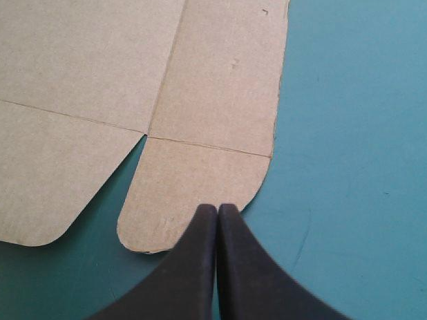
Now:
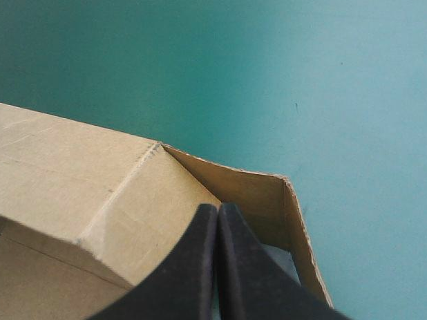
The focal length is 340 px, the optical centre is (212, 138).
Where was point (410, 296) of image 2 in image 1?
[417, 31]
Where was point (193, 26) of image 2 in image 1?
out of view
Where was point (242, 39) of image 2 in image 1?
out of view
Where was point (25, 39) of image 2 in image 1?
out of view
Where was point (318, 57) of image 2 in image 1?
out of view
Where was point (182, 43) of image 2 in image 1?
out of view
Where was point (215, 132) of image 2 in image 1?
out of view
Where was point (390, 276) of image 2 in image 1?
[393, 18]
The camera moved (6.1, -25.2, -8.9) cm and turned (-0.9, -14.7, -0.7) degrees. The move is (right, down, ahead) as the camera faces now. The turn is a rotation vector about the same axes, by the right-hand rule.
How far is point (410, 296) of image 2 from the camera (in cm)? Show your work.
Match in image 1: (417, 31)
Lens distortion: small
Corrected for the turn = (417, 31) rotated by (0.9, 14.7, 0.7) degrees = (565, 3)
Parallax in y = 3 - 296 = -293 px
Pixels from centre = 3 - 138 = -135 px
Depth = (focal length · move down - pixels from centre · move ahead) / parallax = (340 · (-25.2) - (-135) · (-8.9)) / (-293) = (-8568 - 1201.5) / (-293) = -9769.5 / (-293) = 33.3 cm
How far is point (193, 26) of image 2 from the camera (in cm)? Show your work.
Match in image 1: out of view, so can't triangulate
Depth by eye ≈ 57.3 cm
